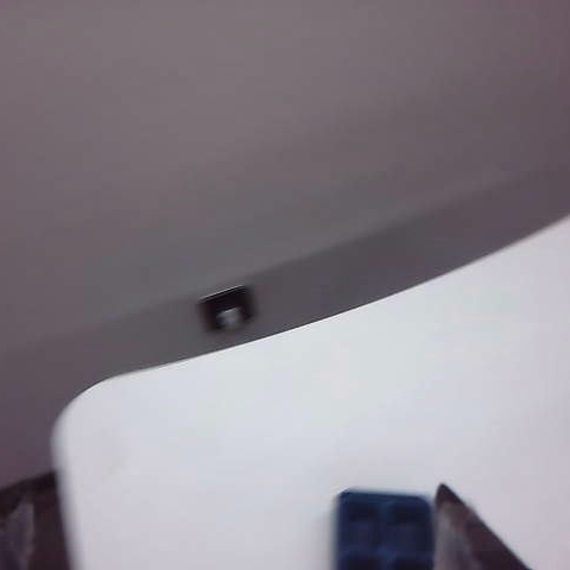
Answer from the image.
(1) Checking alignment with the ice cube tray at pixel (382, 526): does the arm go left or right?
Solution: Right.
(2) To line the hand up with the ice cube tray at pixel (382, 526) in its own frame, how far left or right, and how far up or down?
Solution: Right by 2.8 in, down by 8.8 in.
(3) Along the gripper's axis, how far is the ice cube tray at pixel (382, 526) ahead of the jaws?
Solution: Roughly 6.5 in.
